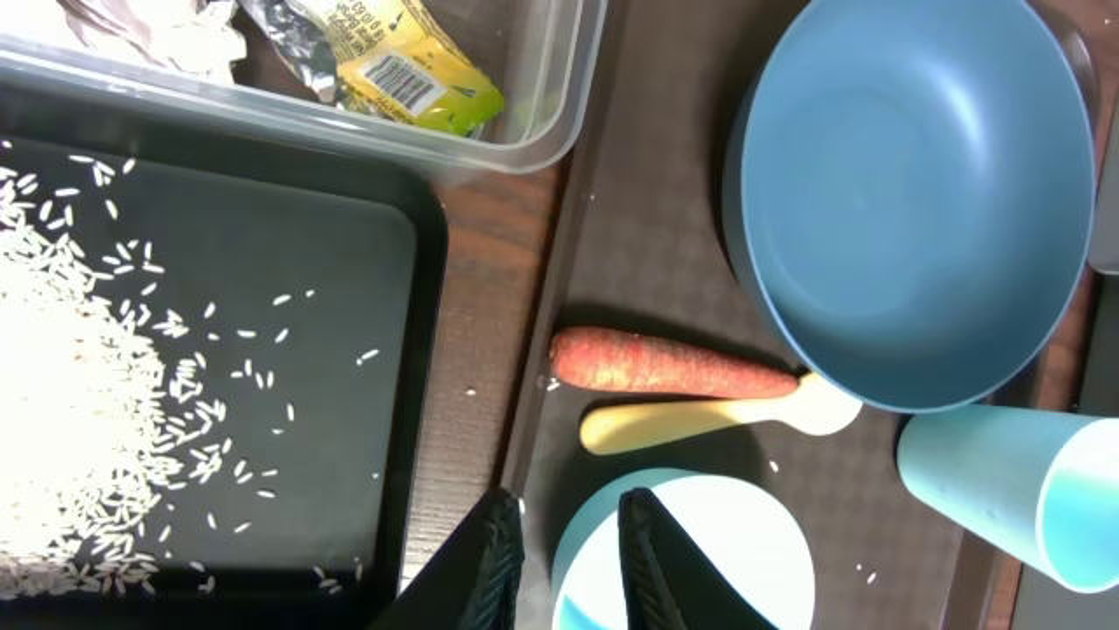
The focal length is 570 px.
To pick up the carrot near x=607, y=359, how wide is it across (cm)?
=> Approximately 2.2 cm.
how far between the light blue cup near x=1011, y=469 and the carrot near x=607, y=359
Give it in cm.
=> Close to 18.5 cm.
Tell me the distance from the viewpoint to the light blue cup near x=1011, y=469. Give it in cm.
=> Depth: 24.7 cm.
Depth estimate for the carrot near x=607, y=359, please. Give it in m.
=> I'd say 0.240 m.
